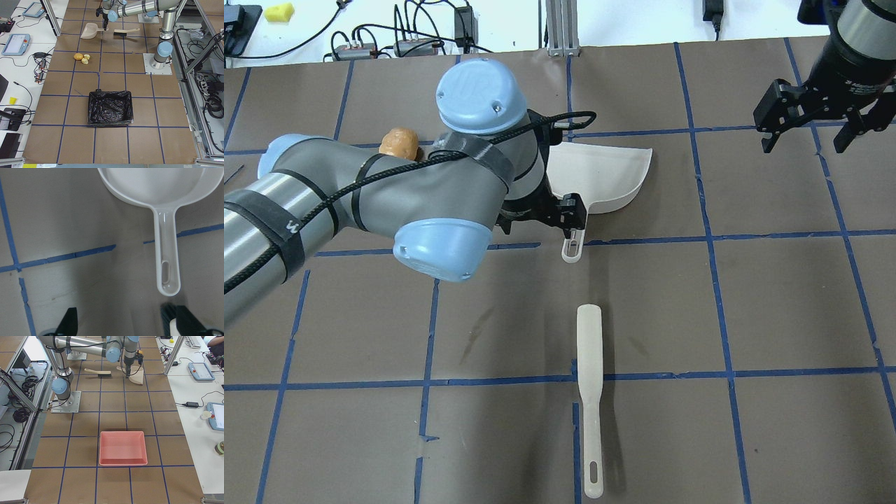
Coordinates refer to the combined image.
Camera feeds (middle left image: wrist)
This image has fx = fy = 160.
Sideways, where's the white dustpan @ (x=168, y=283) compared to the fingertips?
Close to 6.5 cm to the right.
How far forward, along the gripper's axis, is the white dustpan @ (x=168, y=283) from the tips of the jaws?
It's 7.1 cm.
